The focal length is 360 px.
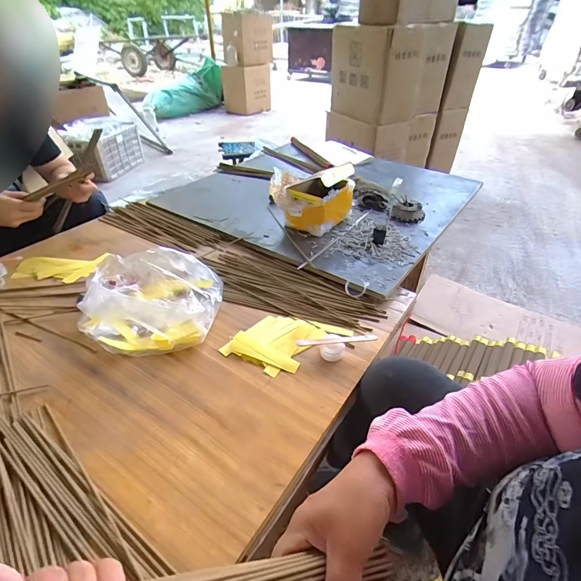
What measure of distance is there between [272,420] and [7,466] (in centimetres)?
30.4

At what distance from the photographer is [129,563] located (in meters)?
0.337

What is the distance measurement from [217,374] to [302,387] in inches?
4.87

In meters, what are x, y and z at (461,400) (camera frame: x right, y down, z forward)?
(0.157, 0.101, 0.327)

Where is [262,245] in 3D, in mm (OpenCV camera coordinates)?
(-61, -96, 770)

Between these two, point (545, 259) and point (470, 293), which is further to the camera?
point (545, 259)

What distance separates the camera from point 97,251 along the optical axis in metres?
0.771

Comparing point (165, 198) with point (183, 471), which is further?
point (165, 198)

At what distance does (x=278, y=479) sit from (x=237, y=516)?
0.183ft

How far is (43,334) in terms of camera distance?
1.895 feet

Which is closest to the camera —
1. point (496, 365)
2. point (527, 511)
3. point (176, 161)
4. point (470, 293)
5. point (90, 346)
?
point (527, 511)

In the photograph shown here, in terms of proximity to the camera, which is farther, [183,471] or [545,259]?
[545,259]

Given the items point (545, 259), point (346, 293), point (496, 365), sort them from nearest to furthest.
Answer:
point (346, 293) → point (496, 365) → point (545, 259)

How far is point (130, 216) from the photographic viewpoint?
89.5 cm

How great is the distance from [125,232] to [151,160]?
1.903 meters

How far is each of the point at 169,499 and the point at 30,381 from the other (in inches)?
11.03

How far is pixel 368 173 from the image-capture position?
110.1 centimetres

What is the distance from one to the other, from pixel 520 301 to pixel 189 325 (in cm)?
125.4

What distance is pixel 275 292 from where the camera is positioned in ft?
2.171

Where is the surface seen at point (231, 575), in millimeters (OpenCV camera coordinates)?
(-38, 187, 235)

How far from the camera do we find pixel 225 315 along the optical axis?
0.618 metres

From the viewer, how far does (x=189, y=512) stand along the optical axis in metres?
0.375

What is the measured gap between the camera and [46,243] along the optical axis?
0.819 m
